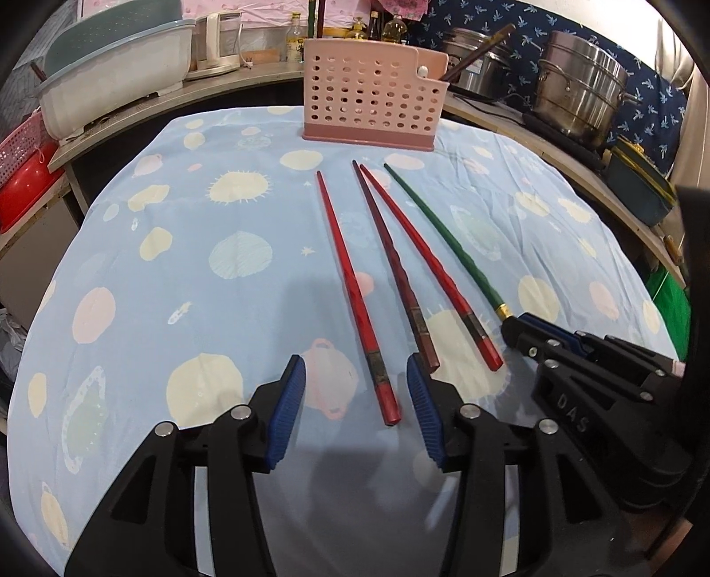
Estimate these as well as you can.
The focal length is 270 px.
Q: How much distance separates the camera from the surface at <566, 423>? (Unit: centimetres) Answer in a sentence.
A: In this image, the depth of the surface at <566, 423> is roughly 7.5 centimetres.
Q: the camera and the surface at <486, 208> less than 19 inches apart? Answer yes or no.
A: Yes
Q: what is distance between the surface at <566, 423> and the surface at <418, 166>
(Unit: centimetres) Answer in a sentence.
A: The Euclidean distance from the surface at <566, 423> to the surface at <418, 166> measures 30.0 centimetres.
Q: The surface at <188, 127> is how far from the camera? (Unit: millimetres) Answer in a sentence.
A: The surface at <188, 127> appears at a camera distance of 337 millimetres.
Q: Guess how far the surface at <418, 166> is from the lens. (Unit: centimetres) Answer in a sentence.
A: The z-distance from the camera to the surface at <418, 166> is 29.8 centimetres.
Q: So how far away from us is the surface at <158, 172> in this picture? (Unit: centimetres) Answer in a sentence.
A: The surface at <158, 172> sits 25.4 centimetres from the camera.
